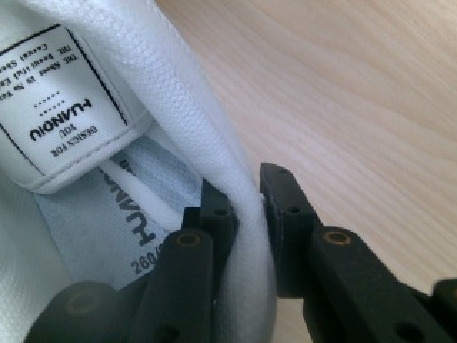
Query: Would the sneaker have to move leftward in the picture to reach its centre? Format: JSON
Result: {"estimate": "no"}
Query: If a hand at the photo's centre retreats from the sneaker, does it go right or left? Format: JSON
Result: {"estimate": "right"}
